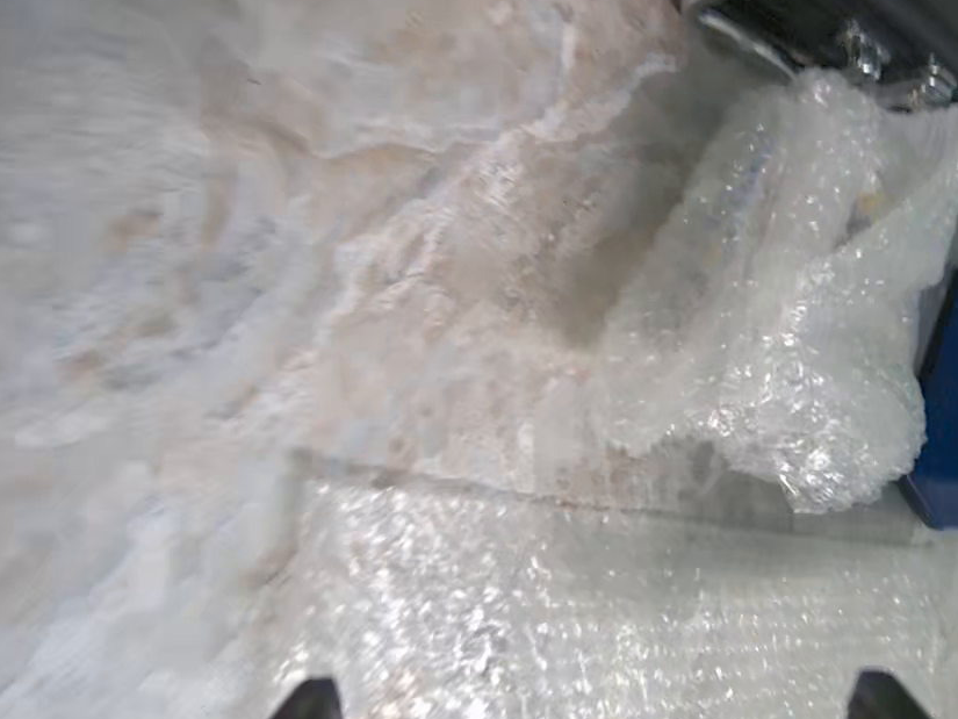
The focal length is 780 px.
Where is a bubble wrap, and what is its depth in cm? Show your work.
Pixel: (768, 303)
Edge pixels: (735, 467), (865, 95)
Span in the image = sqrt((865 - 735)^2 + (467 - 95)^2) = 394 px
Physical span ≈ 13.6 cm
Depth = focal length * physical span / span in the image = 780 * 13.6 / 394 = 26.9 cm
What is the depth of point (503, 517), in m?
0.27
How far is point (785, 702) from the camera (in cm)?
36.6
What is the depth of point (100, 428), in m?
0.20
